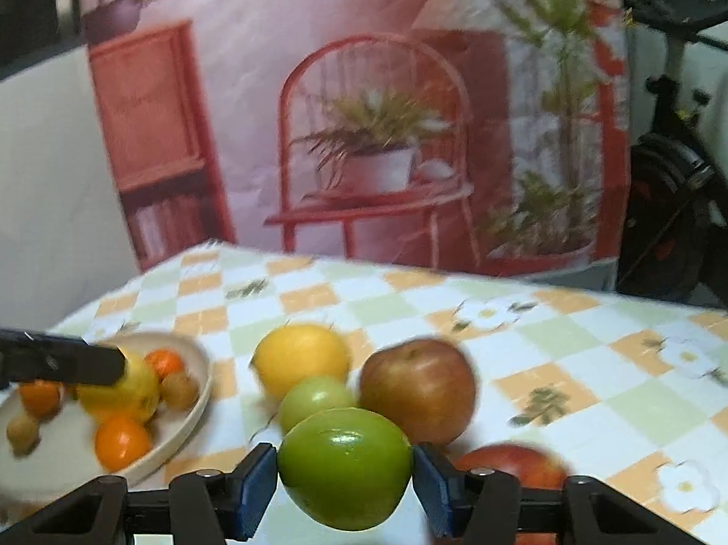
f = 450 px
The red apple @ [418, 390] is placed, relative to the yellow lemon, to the right in this shot.
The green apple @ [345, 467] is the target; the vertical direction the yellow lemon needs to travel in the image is down.
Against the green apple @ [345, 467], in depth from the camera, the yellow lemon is farther.
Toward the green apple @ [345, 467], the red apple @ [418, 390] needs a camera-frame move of 1.4 in left, 0.5 in down and 3.7 in back.
